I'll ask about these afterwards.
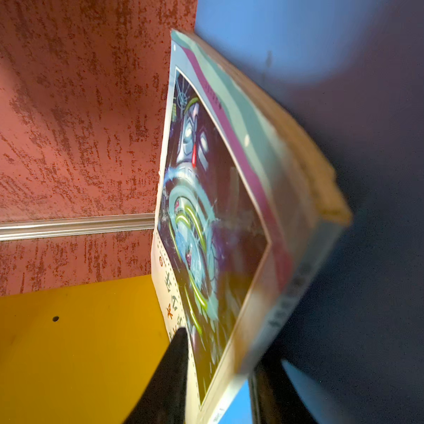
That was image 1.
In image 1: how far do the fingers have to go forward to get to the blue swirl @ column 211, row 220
around 4.4 cm
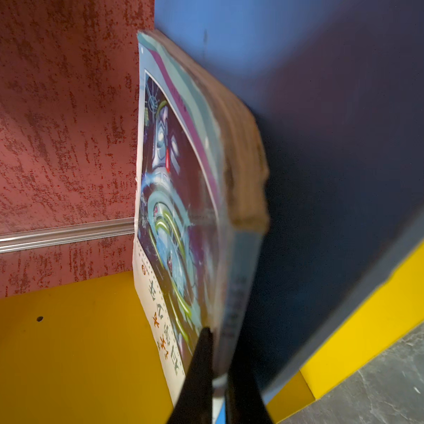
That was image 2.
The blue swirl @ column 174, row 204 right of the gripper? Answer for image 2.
no
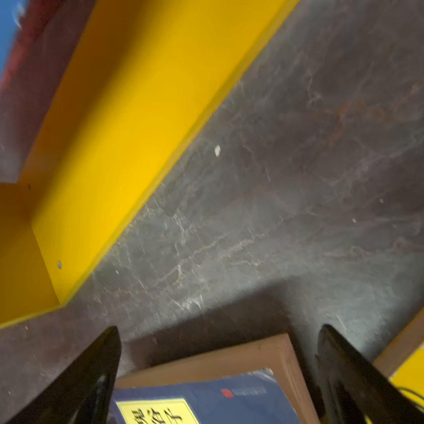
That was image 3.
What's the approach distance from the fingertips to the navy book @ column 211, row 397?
around 2.4 cm
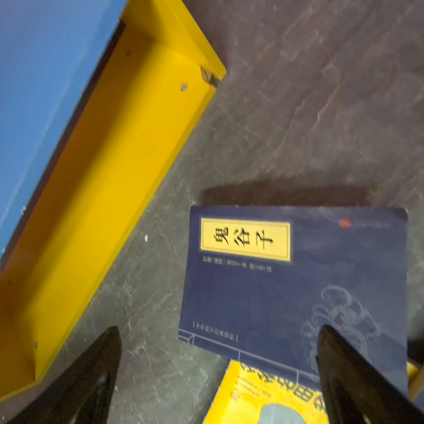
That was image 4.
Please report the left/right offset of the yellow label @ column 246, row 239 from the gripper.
right: 3.1 cm
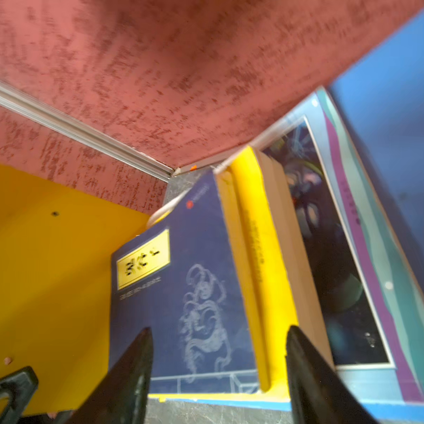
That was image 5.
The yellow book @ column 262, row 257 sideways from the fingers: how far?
right: 3.1 cm
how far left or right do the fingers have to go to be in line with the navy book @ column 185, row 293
left: 2.0 cm
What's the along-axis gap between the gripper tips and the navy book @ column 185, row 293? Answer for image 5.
around 7.0 cm
